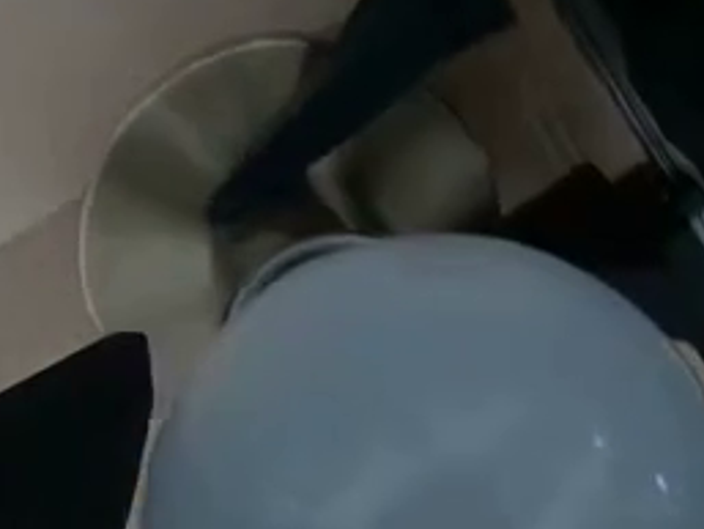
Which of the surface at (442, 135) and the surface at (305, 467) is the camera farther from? The surface at (442, 135).
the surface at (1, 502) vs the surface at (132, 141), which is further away The surface at (132, 141).
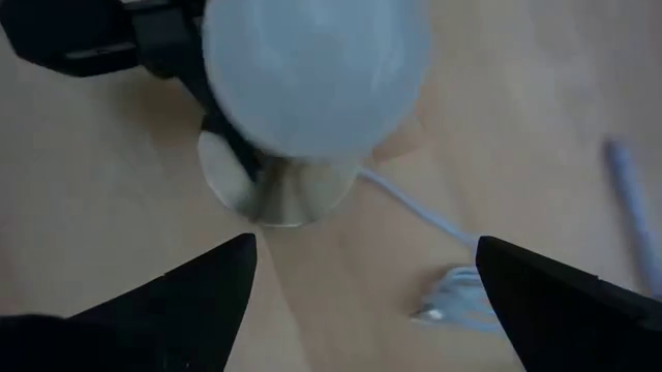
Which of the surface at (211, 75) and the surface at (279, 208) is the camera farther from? The surface at (279, 208).
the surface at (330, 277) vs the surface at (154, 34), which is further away The surface at (330, 277).
